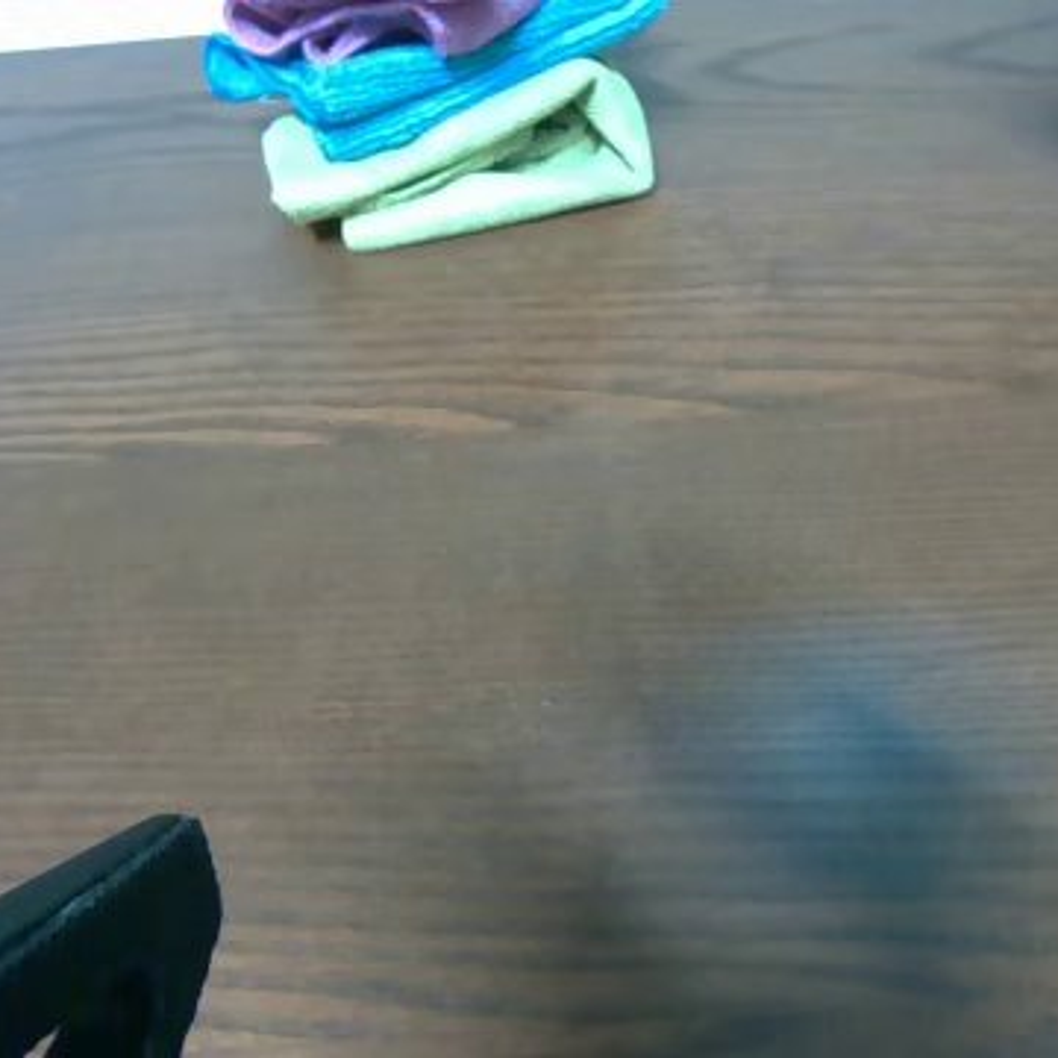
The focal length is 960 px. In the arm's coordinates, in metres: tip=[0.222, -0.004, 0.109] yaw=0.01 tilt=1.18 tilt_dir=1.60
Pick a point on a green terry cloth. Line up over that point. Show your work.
Green terry cloth: pixel (539, 157)
Where the gripper would land: below the picture
Offset right in the picture ~ -0.048 m
Offset up in the picture ~ 0.335 m
Picture right, in the arm's axes = (cos(yaw), sin(yaw)) = (cos(0.01), sin(0.01)) = (1.000, 0.010)
Picture up, in the arm's axes = (-sin(yaw), cos(yaw)) = (-0.010, 1.000)
Move = offset right * picture right + offset up * picture up = -0.048 * (1.000, 0.010) + 0.335 * (-0.010, 1.000) = (-0.051, 0.335) m
New position = tip + move = (0.222, -0.004) + (-0.051, 0.335) = (0.171, 0.331) m
Distance to move = sqrt((-0.051)**2 + 0.335**2) = 0.339 m
Lined up to begin with (within 0.02 m)? 0.339 >= 0.02, so no
